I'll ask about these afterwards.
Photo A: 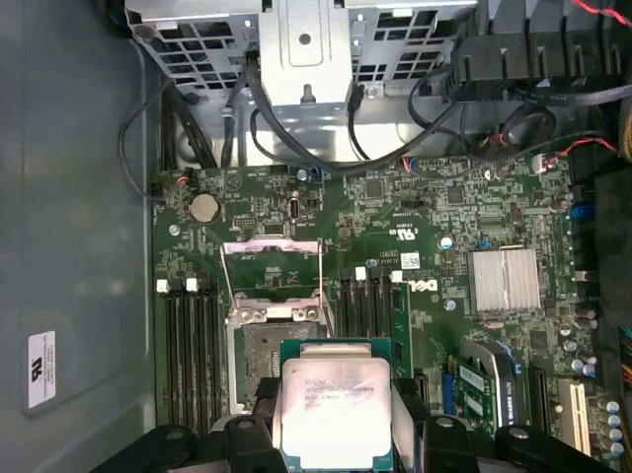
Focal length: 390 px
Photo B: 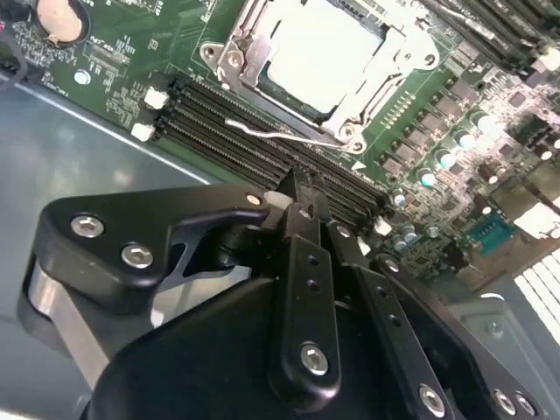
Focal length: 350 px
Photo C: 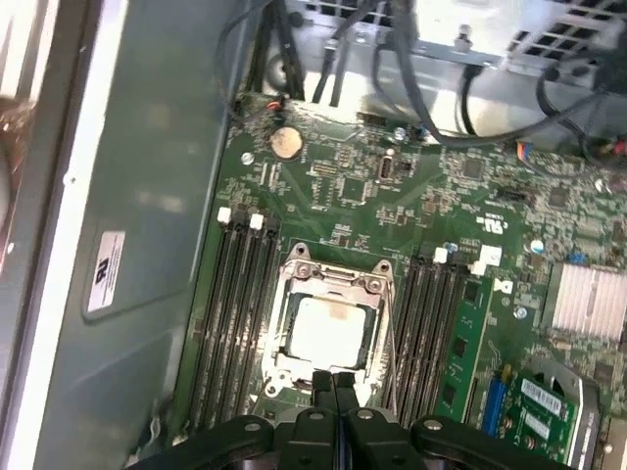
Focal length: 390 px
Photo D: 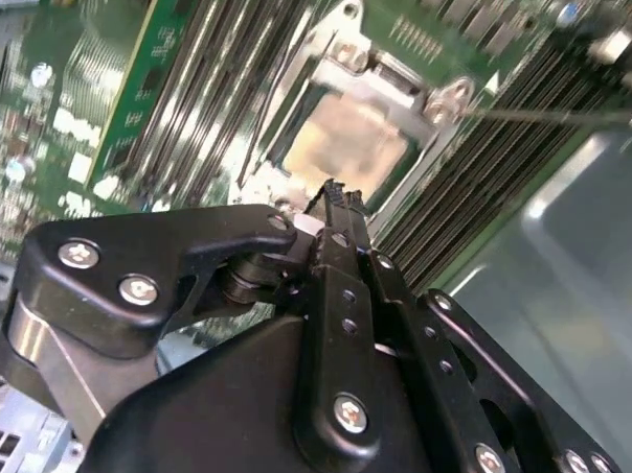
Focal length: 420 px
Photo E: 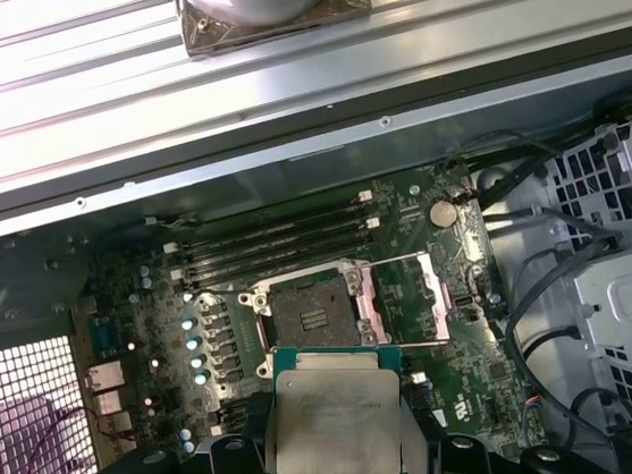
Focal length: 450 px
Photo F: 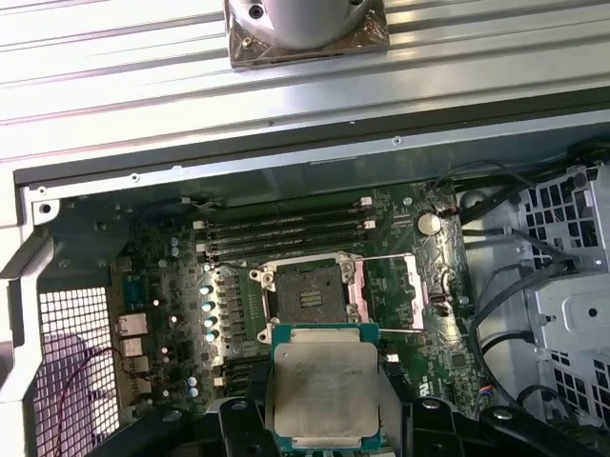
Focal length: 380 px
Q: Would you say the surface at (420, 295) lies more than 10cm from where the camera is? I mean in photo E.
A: yep
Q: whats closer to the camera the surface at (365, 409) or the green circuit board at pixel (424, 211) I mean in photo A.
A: surface at (365, 409)
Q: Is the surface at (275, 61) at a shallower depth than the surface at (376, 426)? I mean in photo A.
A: nope
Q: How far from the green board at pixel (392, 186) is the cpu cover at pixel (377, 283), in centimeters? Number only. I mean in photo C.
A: 6.4
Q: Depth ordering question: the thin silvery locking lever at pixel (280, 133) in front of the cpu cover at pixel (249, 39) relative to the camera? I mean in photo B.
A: nope
